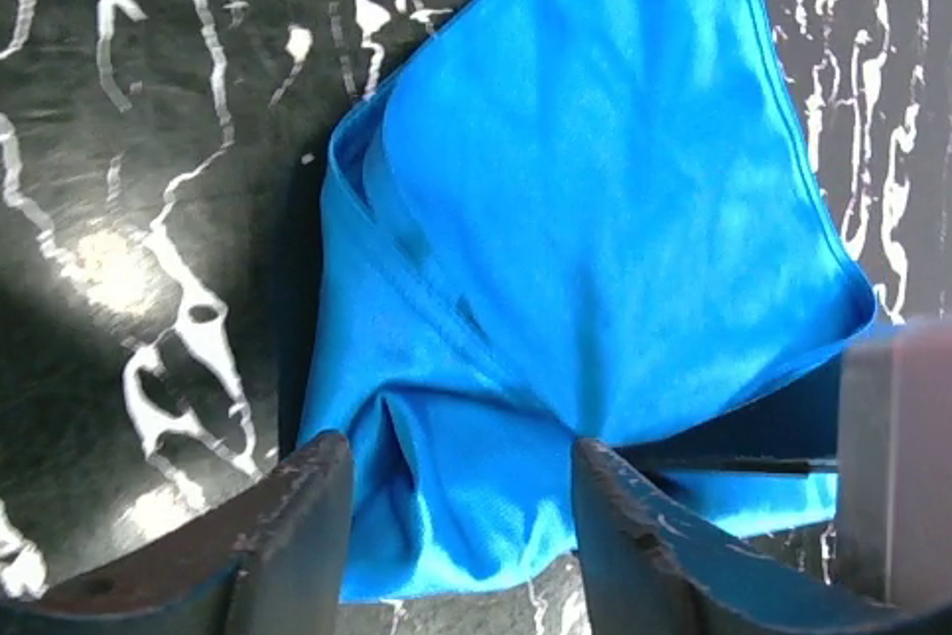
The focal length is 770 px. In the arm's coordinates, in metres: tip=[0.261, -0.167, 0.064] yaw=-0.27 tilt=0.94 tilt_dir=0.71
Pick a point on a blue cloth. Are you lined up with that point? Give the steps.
Blue cloth: at (580, 239)
Going straight down, the gripper lands at: (347, 412)
Gap right in the picture ≈ 0.083 m
Gap up in the picture ≈ 0.044 m
Picture right, in the arm's axes = (cos(yaw), sin(yaw)) = (cos(-0.27), sin(-0.27)) = (0.964, -0.267)
Picture up, in the arm's axes = (-sin(yaw), cos(yaw)) = (0.267, 0.964)
Move = gap right × picture right + gap up × picture up = 0.083 × (0.964, -0.267) + 0.044 × (0.267, 0.964) = (0.092, 0.020) m
Goal = tip + move = (0.261, -0.167) + (0.092, 0.020) = (0.353, -0.147) m
Length of the move = √(0.092² + 0.020²) = 0.094 m
Lined up (within 0.02 m)? 0.094 ≥ 0.02, so no
